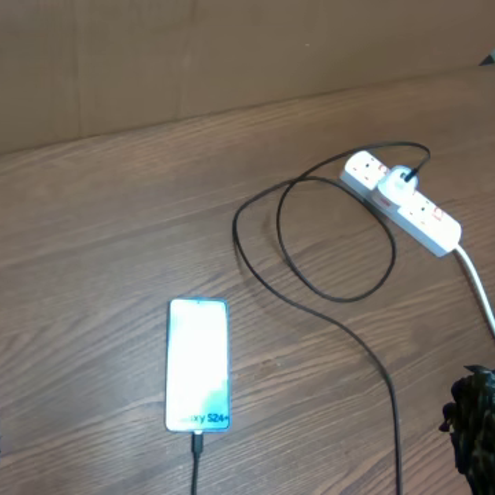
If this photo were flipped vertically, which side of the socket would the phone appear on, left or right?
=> left
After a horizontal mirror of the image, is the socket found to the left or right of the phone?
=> left
